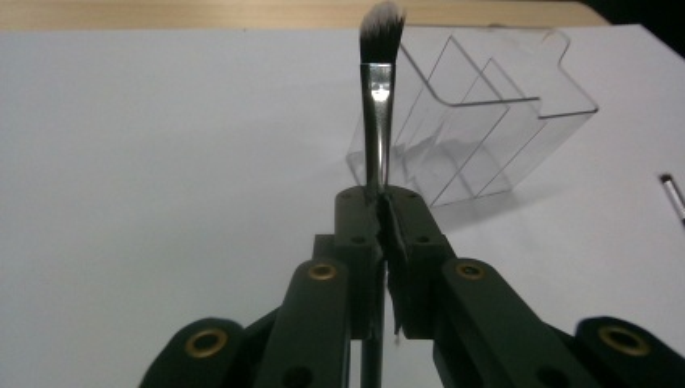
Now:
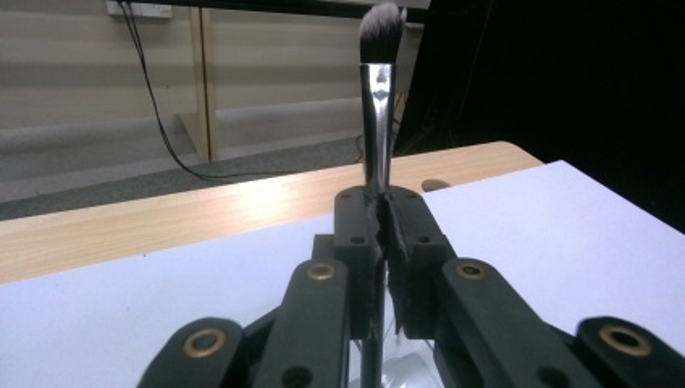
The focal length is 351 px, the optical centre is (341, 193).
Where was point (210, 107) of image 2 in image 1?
out of view
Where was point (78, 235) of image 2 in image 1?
[179, 14]
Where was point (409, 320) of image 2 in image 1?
on the gripper
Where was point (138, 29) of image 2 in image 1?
out of view
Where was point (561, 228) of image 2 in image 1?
[620, 79]
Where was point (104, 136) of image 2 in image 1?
out of view
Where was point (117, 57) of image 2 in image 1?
out of view
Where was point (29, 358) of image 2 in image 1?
[174, 82]
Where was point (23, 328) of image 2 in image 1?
[163, 64]
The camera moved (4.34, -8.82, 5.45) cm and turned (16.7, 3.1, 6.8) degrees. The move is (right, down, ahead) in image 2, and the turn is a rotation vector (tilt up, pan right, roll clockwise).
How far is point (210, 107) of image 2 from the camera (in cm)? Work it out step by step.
Match in image 1: out of view, so can't triangulate
Depth by eye: about 136.1 cm
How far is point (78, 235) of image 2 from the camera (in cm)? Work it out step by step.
Match in image 1: (179, 14)
Lens distortion: small
With the camera's turn undone = (179, 14) rotated by (-16.7, -3.1, -6.8) degrees = (158, 145)
Disparity in y = 145 - 235 = -90 px
Pixels from centre = 145 - 193 = -48 px
Depth = (focal length * move down - pixels from centre * move ahead) / disparity = (351 * (-8.82) - (-48) * 5.45) / (-90) = (-3095.82 - (-261.6)) / (-90) = -2834.22 / (-90) = 31.5 cm
